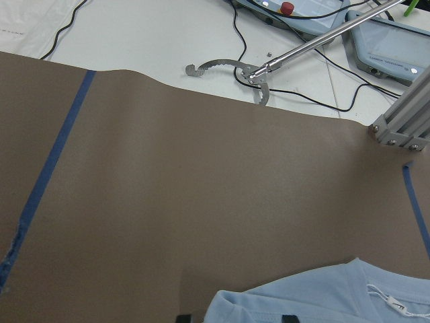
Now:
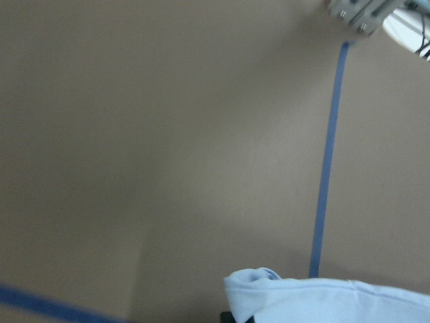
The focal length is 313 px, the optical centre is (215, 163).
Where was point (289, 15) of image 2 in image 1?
[346, 155]
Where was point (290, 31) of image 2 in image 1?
[354, 172]
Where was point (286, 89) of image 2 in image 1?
[376, 237]
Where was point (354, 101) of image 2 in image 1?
out of view
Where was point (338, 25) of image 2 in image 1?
[389, 149]
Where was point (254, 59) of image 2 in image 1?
[336, 215]
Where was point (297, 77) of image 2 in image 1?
[379, 218]
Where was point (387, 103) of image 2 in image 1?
out of view
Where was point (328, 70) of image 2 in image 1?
[401, 200]
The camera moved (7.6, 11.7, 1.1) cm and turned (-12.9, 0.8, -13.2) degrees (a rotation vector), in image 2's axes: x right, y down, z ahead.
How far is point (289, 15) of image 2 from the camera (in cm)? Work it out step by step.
In image 1: (346, 155)
Lens distortion: small
Corrected for the turn = (346, 155) rotated by (12.9, -0.8, 13.2) degrees = (350, 114)
Shift in y = 114 - 15 = 99 px
Pixels from centre = 114 - 163 = -49 px
Depth = (focal length · move down - pixels from centre · move ahead) / shift = (313 · 11.7 - (-49) · 1.1) / 99 = (3662.1 - (-53.9)) / 99 = 3716 / 99 = 37.5 cm
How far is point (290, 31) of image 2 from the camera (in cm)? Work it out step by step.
In image 1: (354, 172)
Lens distortion: small
Corrected for the turn = (354, 172) rotated by (12.9, -0.8, 13.2) degrees = (352, 133)
Shift in y = 133 - 31 = 102 px
Pixels from centre = 133 - 163 = -30 px
Depth = (focal length · move down - pixels from centre · move ahead) / shift = (313 · 11.7 - (-30) · 1.1) / 102 = (3662.1 - (-33)) / 102 = 3695.1 / 102 = 36.2 cm
